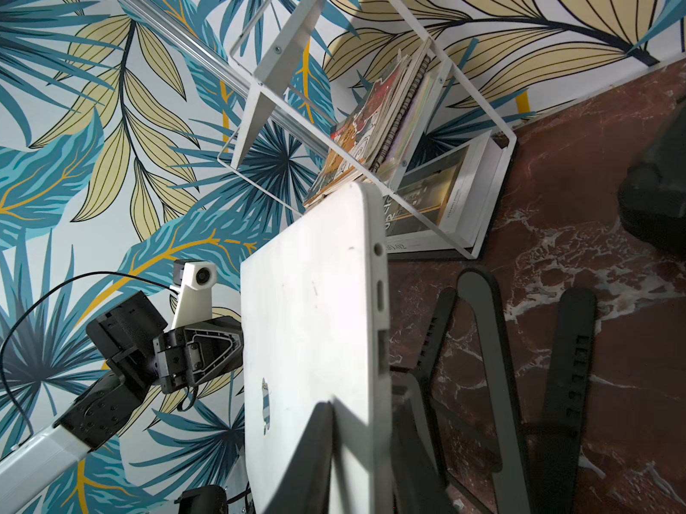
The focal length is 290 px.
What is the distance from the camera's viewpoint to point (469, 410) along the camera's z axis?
0.314 metres

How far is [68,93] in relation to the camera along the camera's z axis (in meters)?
0.647

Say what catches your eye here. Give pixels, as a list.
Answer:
- stand (479, 356)

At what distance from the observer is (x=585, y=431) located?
0.737ft

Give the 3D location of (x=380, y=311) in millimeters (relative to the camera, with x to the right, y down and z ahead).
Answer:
(12, 15, 86)

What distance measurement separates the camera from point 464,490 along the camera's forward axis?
280 millimetres

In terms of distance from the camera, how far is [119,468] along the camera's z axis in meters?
0.686

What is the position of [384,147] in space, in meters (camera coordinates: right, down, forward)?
(0.050, -0.122, 0.342)

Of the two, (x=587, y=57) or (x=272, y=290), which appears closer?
(x=272, y=290)

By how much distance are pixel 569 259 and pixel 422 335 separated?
0.689 ft

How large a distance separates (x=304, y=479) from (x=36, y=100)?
35.71 inches

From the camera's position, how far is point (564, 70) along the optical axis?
1.275 ft

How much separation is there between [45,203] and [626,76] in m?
1.032

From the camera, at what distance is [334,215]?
0.350ft

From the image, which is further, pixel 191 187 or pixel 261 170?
pixel 261 170

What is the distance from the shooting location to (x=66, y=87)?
0.646m

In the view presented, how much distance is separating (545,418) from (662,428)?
0.074 meters

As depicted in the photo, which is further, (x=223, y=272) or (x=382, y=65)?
(x=223, y=272)
